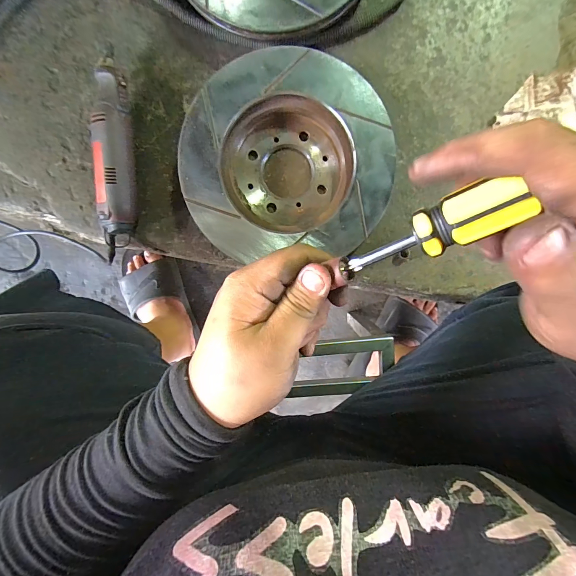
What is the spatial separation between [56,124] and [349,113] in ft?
1.218

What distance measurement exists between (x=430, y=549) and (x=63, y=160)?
1.732 feet

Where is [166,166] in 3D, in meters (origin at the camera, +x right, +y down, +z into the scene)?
(-0.160, -0.160, 0.409)

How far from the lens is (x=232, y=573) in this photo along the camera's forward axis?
0.133 metres

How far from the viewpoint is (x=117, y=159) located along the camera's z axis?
36.5 cm

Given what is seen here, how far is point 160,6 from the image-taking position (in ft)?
1.257

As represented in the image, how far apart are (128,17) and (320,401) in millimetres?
716

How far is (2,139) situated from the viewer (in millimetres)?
399

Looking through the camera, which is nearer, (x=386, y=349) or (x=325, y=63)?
(x=325, y=63)

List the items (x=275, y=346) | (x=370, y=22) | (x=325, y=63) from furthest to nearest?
(x=370, y=22)
(x=325, y=63)
(x=275, y=346)

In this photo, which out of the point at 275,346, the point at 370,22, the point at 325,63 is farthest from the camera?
the point at 370,22

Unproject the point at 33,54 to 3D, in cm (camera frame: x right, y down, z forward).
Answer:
(-31.8, -29.2, 38.7)

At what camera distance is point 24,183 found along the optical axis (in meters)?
0.414

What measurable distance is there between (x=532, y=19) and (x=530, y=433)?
489 millimetres

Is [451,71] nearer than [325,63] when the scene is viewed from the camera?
No

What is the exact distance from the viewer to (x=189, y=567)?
0.140 meters

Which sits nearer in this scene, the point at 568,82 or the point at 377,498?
the point at 377,498

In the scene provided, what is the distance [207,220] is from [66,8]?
0.318m

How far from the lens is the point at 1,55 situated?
1.256 feet

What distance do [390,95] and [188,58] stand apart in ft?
0.859

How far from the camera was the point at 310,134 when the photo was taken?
1.306ft

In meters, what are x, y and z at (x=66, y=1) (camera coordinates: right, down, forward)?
(-0.273, -0.352, 0.381)

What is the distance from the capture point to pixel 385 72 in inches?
15.60
